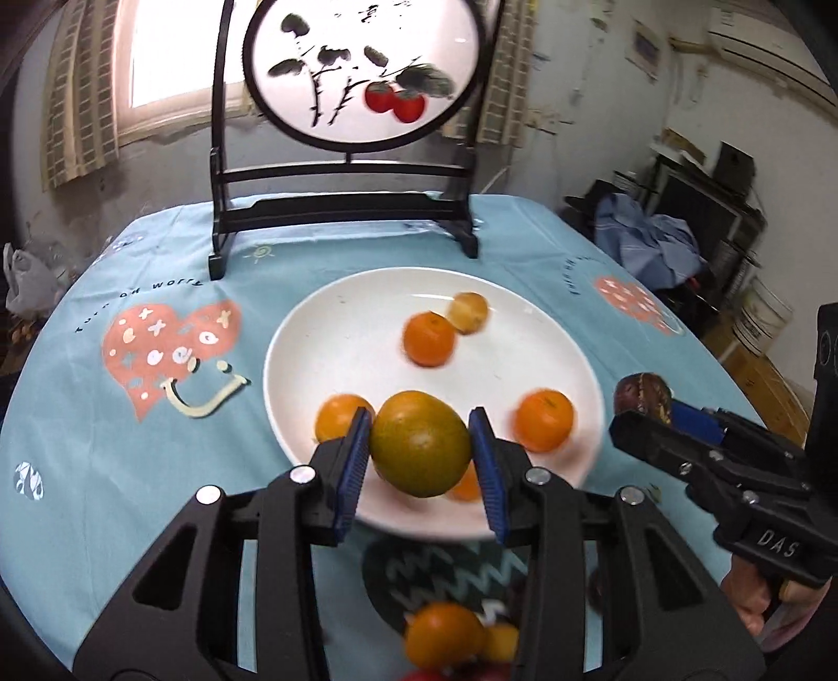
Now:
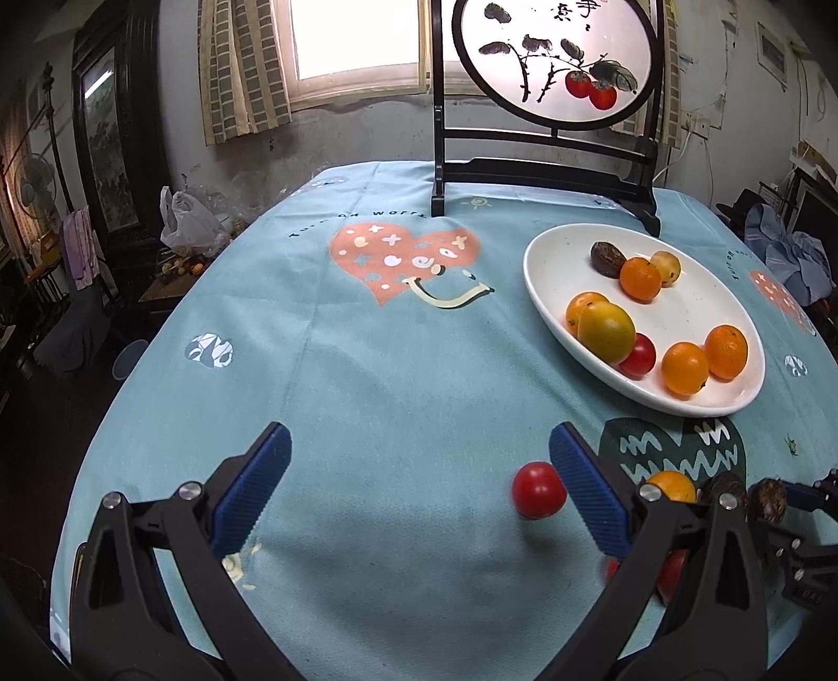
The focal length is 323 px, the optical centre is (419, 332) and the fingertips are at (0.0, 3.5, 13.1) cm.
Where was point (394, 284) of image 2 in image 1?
[153, 391]
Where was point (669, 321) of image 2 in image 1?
[470, 382]
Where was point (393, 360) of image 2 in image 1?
[151, 489]
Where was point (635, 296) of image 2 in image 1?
[421, 361]
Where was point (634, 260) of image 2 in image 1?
[419, 319]
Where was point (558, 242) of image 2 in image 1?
[328, 305]
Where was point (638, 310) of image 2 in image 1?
[425, 379]
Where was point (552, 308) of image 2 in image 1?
[305, 403]
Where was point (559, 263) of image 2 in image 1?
[328, 332]
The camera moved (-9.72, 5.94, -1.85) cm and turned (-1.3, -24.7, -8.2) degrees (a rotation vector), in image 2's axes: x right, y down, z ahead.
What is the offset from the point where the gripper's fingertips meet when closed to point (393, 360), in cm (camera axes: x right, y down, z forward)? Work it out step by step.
In image 1: (151, 489)
Lens distortion: too large to triangulate
Estimated depth ≈ 22.1 cm
Right of the camera = (x − centre x) × depth ÷ focal length = (393 − 419) × 22.1 ÷ 323 = -1.8 cm
Down from the camera = (y − centre y) × depth ÷ focal length = (360 − 332) × 22.1 ÷ 323 = 1.9 cm
Offset = (right, down, depth) − fingertips = (-1.8, 1.9, 22.1) − (0.0, 3.5, 13.1) = (-1.8, -1.6, 9.0) cm
If I closed now, would that point be between the fingertips? no
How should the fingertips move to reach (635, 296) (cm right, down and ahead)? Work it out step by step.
In image 1: (421, 361)
Lens distortion: too large to triangulate
Estimated depth ≈ 25.2 cm
Right of the camera ≈ 20.3 cm
Down from the camera ≈ -3.4 cm
Offset = (right, down, depth) − fingertips = (20.3, -3.4, 25.2) − (0.0, 3.5, 13.1) = (20.3, -6.9, 12.1) cm
If I closed now, would that point be between the fingertips? no
